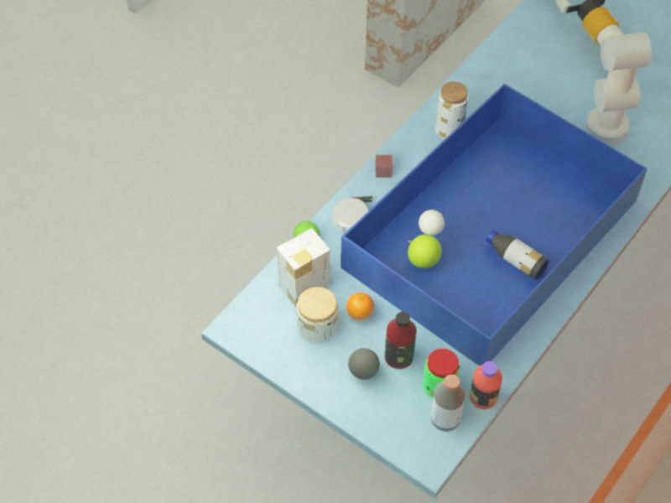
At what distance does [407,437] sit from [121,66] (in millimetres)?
1991

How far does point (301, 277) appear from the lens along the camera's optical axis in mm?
2568

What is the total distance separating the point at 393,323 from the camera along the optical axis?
8.118 feet

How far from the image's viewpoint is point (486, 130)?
9.674 feet

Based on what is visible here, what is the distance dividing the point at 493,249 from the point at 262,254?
982 mm

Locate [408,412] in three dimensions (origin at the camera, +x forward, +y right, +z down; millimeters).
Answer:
(2503, 150, 335)

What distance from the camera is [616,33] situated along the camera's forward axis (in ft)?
9.86

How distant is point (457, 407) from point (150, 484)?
3.462 ft

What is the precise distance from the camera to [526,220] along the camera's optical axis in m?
2.79

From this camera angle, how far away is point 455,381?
7.774 feet

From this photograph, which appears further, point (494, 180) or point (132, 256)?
point (132, 256)

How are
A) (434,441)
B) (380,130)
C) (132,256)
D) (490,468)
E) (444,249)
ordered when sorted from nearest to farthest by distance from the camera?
(434,441)
(444,249)
(490,468)
(132,256)
(380,130)

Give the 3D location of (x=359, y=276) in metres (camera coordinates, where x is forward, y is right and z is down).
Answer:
(2.677, 0.053, 0.055)

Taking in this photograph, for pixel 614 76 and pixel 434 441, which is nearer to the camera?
pixel 434 441

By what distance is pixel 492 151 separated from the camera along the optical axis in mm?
2912

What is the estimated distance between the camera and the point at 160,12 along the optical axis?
4123mm

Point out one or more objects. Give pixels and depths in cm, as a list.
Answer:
- jar (317,314): 252.7 cm
- bottle (486,386): 243.8 cm

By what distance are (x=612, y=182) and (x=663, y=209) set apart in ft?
2.90
